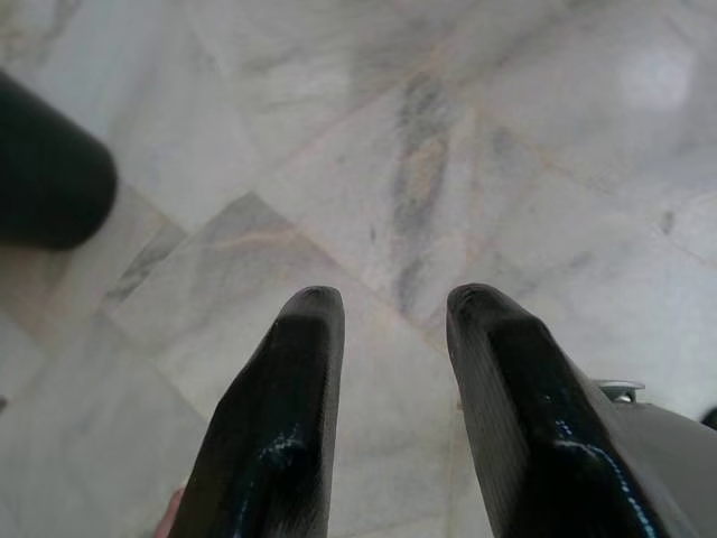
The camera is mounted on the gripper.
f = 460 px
1. Depth of the point at (485, 343) from the viewer (inches)?
approximately 2.9 inches
2. Is the point at (396, 488) nearer to the camera than the point at (161, 356), or the other way round?
the point at (396, 488)
3. Which is at less depth: the point at (78, 144) or the point at (699, 395)?
the point at (699, 395)
4. I want to know how far the point at (239, 161) is from the camera. (in inches)
approximately 32.7 inches
5. What distance is the point at (87, 169) from the camera at (inches)?
approximately 32.0 inches
6. What's the straight distance from the point at (161, 356) over to the point at (396, 488) (inches)?
approximately 18.8 inches
7. what is distance between the point at (485, 343) and the point at (78, 144)
(in inches)
approximately 36.8 inches
